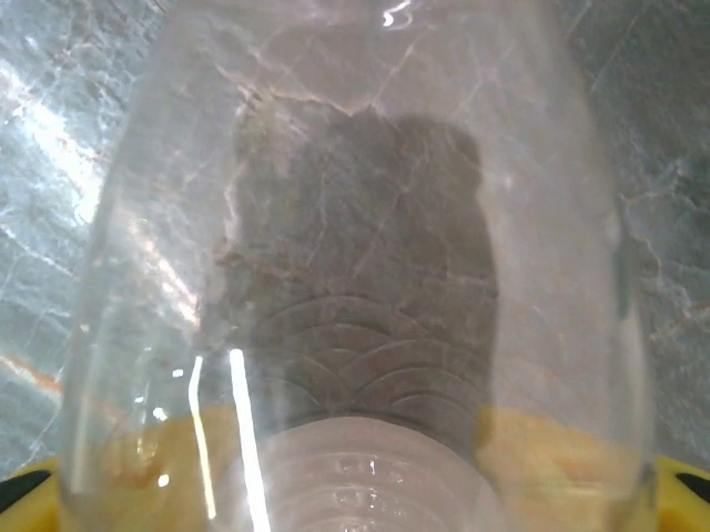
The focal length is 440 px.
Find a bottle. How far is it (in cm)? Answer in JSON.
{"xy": [358, 318], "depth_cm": 9.7}
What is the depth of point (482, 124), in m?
0.08
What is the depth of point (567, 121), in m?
0.08
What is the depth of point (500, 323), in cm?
9.8
